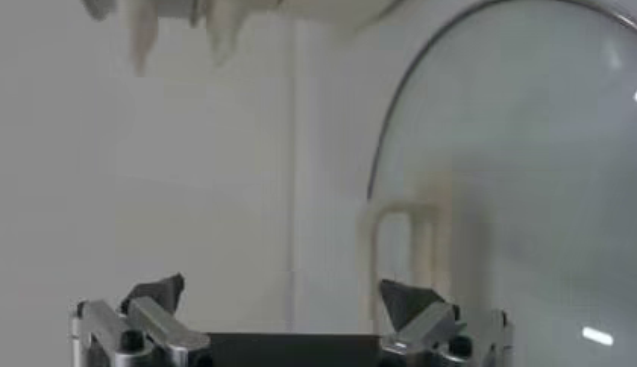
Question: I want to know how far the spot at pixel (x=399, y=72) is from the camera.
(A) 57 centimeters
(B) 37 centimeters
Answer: (B)

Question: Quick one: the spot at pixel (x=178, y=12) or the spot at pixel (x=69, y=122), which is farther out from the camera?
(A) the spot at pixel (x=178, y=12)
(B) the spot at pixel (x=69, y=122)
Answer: (B)

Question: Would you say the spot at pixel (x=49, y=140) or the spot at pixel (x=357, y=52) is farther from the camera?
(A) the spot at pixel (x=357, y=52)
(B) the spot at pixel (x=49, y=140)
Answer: (B)

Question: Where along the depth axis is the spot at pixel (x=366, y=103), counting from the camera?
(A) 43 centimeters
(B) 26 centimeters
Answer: (A)

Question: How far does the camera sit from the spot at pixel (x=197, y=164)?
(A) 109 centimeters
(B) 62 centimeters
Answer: (B)

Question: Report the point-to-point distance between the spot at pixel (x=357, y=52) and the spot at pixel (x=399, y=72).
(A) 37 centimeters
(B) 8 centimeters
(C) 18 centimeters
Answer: (B)

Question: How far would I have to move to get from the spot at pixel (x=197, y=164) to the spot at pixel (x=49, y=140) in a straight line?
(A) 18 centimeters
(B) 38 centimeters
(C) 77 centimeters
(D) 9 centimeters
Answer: (A)

